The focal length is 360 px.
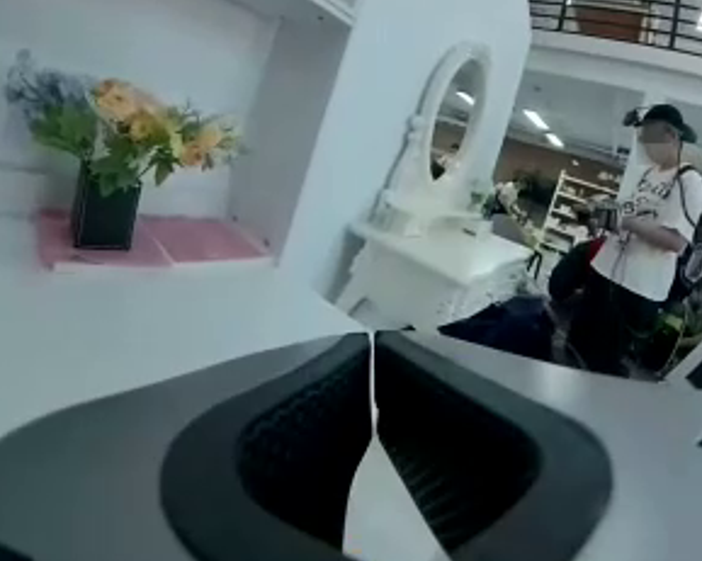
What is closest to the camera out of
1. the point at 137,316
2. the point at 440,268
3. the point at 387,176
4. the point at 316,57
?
the point at 137,316

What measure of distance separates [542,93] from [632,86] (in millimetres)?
1107

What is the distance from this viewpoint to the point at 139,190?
51.4cm

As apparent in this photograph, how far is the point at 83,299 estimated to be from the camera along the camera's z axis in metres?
0.440

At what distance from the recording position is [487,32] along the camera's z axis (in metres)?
1.432

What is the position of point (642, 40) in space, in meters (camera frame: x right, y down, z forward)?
(3.319, -2.420, 2.791)

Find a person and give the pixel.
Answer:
(647,236)

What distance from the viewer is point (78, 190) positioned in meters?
0.488

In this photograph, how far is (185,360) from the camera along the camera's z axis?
433mm

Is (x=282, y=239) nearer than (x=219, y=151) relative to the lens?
No

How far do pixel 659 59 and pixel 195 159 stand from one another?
441.8 cm

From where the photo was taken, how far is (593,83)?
3.128 m

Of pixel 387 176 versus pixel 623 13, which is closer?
pixel 387 176

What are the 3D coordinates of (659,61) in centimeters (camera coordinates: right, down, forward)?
(319.5, -197.1, 257.0)

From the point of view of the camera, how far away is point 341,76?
61.3cm

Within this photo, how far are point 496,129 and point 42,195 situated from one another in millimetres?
2193

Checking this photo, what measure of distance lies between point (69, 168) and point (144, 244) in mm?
200

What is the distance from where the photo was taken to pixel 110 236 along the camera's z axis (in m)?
0.521
